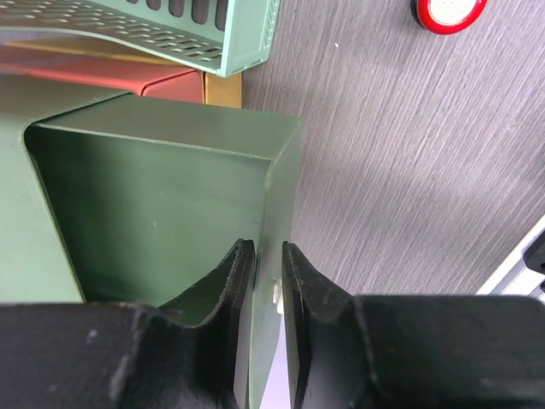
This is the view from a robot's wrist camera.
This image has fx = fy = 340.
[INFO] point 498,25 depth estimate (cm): 23.8
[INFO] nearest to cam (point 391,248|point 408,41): point 408,41
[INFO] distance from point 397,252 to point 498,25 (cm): 21.8
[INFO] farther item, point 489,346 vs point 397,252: point 397,252
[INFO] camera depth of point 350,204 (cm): 34.9
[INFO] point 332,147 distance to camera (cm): 32.5
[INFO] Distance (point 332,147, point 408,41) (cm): 10.8
